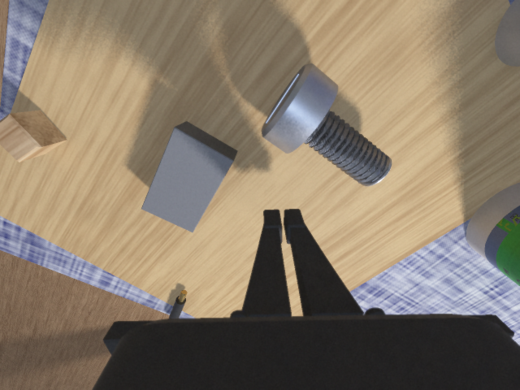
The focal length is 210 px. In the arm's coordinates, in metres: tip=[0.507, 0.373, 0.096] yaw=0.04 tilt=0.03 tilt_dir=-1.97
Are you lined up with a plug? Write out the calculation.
Plug: pixel (179, 305)
Going straight down, the gripper lands at: (278, 197)
Offset right in the image ≈ -0.086 m
Offset up in the image ≈ -0.099 m
Image right, in the arm's axes = (cos(yaw), sin(yaw)) = (cos(0.04), sin(0.04)) = (0.999, 0.040)
Image up, in the arm's axes = (-sin(yaw), cos(yaw)) = (-0.040, 0.999)
Move = offset right × image right + offset up × image up = -0.086 × (0.999, 0.040) + (-0.099) × (-0.040, 0.999) = (-0.082, -0.102) m
Target = tip + move = (0.507, 0.373) + (-0.082, -0.102) = (0.425, 0.271) m
Distance to move = √((-0.082)² + (-0.102)²) = 0.131 m
Lined up (within 0.02 m)? 0.131 ≥ 0.02, so no
